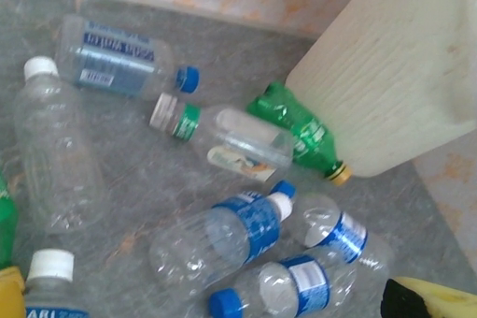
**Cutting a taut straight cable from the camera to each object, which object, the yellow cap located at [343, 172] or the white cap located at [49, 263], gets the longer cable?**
the yellow cap

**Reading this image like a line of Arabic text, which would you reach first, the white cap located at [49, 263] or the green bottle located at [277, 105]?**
the green bottle

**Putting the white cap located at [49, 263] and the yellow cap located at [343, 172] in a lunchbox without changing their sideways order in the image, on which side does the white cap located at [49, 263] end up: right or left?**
left

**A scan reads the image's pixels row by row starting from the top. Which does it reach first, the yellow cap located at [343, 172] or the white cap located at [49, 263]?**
the yellow cap

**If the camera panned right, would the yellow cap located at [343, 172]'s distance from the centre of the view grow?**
no

